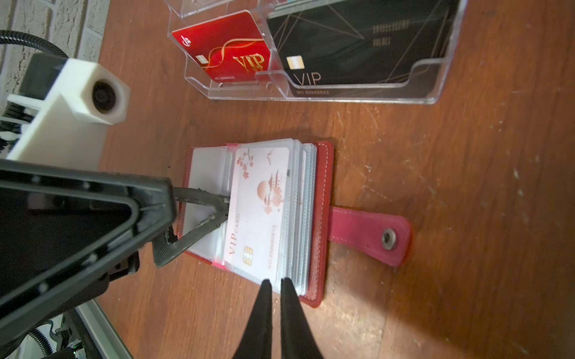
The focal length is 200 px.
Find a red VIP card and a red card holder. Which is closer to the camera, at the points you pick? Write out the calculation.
Red VIP card: pixel (230, 59), depth ≈ 17.1 cm
Red card holder: pixel (324, 192), depth ≈ 13.5 cm
Comparison: 13.5 < 17.1
Answer: red card holder
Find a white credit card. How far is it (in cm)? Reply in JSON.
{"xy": [261, 205], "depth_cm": 14.5}
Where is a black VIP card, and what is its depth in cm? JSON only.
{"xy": [358, 40], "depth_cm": 10.5}
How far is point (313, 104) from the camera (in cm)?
15.4
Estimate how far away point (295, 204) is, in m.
0.134
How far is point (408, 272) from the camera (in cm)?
11.2
